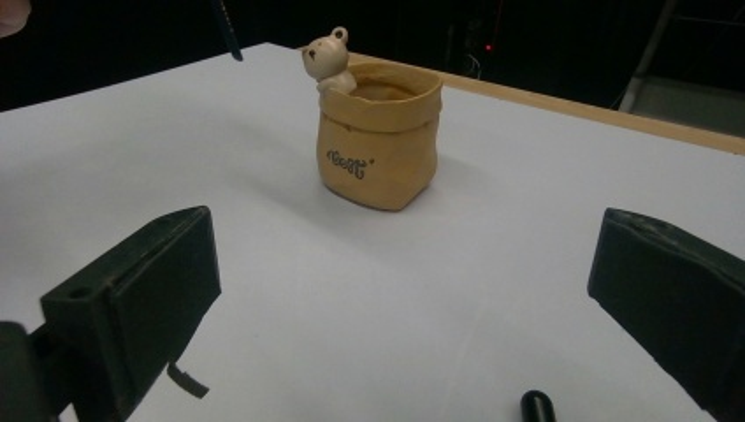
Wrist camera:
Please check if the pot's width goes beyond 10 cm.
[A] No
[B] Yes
A
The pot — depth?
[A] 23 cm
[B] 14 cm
A
